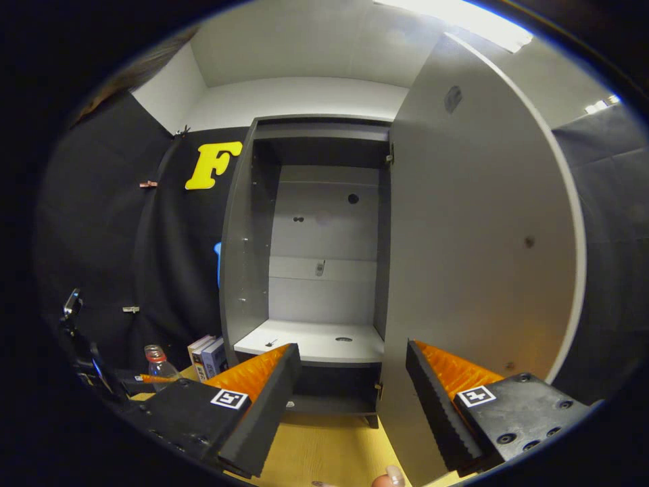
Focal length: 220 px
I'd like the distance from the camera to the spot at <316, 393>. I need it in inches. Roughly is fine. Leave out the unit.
19
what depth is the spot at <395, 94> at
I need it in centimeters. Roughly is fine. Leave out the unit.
123
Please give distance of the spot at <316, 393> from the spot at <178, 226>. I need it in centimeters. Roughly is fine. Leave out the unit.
96
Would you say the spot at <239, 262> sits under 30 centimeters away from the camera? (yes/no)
No
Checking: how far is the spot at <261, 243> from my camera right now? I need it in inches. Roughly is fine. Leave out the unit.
25
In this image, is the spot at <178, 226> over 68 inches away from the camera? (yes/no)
No
